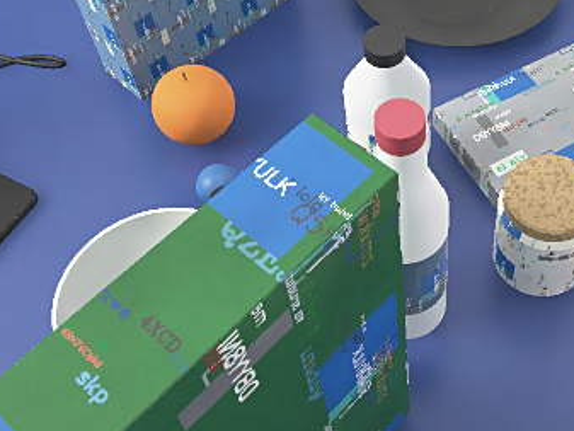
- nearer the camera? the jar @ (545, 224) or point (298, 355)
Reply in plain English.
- In the comparison between the jar @ (545, 224) and point (298, 355), the closer to the camera is point (298, 355).
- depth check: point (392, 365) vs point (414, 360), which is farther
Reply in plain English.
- Between point (392, 365) and point (414, 360), the object deeper in the scene is point (414, 360).
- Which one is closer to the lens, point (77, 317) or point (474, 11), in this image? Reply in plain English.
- Out of point (77, 317) and point (474, 11), closest to the camera is point (77, 317).
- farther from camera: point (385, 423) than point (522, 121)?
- no
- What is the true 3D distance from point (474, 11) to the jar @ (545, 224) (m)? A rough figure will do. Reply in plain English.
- As the crow flies, point (474, 11) to the jar @ (545, 224) is 0.32 m.
